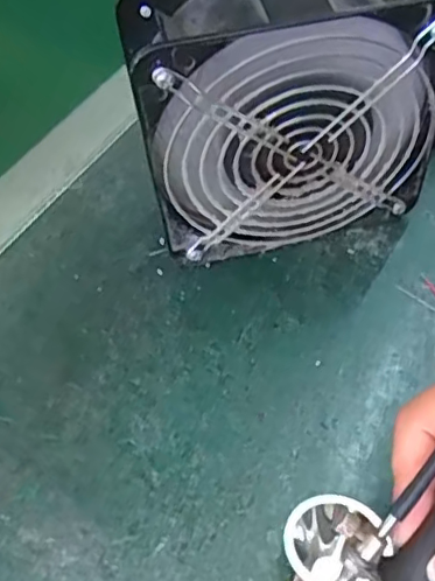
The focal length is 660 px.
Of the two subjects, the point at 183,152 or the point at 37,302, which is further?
the point at 37,302

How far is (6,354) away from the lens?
35.8 cm

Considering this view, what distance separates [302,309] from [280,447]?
77mm

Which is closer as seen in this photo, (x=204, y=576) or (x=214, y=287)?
(x=204, y=576)

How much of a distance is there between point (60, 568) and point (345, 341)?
17.1 centimetres

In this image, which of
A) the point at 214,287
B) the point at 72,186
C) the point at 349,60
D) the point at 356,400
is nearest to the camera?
the point at 349,60

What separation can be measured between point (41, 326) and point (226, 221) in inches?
4.53

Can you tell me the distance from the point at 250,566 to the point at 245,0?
24.4cm

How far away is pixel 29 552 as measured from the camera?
30.6cm

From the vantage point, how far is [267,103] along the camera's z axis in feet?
0.945

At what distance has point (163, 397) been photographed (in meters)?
0.340

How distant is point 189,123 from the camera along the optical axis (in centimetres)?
28.5

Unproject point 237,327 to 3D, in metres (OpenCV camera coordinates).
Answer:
(0.011, 0.019, 0.358)

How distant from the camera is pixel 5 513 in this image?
316 millimetres

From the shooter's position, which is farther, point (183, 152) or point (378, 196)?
point (378, 196)

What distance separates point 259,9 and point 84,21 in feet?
4.345

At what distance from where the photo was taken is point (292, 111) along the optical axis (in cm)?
29.4

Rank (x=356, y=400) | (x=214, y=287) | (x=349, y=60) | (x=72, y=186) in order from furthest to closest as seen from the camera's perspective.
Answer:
(x=72, y=186) > (x=214, y=287) > (x=356, y=400) > (x=349, y=60)

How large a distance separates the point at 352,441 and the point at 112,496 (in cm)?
11.5

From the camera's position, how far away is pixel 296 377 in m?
0.340

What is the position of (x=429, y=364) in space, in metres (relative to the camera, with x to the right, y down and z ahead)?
(0.110, 0.038, 0.337)

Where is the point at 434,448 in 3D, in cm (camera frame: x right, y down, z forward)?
(7.1, 5.2, 21.5)

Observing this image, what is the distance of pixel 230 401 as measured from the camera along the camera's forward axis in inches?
13.22
